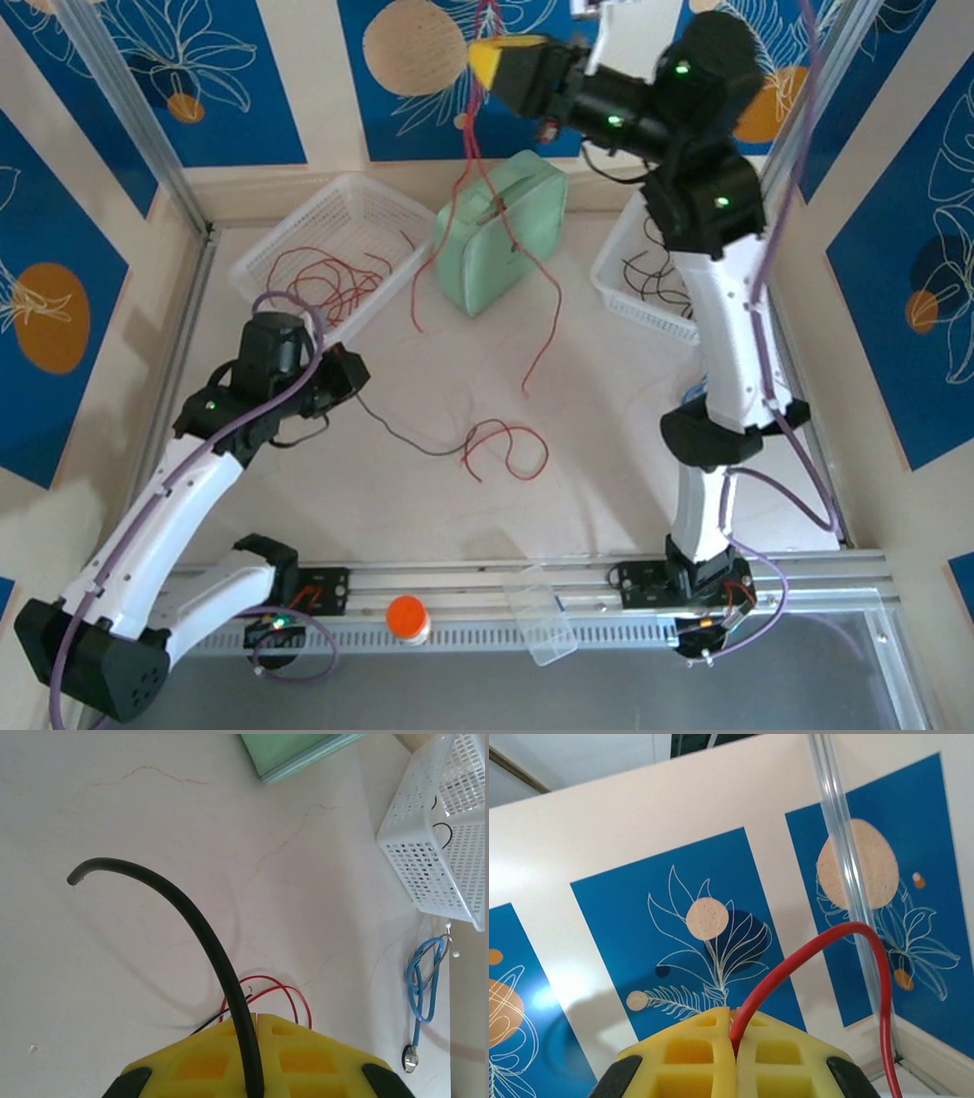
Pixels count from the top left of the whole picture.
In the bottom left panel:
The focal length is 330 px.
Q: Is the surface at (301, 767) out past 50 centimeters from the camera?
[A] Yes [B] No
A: B
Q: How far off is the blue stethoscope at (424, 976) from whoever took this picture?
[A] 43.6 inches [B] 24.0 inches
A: B
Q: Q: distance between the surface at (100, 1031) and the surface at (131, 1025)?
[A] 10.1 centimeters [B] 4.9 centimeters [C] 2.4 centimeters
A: C
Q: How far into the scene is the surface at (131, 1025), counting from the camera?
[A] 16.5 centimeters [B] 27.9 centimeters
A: B
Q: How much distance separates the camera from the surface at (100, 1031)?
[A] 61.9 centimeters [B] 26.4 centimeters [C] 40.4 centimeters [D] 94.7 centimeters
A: B
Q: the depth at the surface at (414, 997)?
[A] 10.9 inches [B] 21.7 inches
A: B
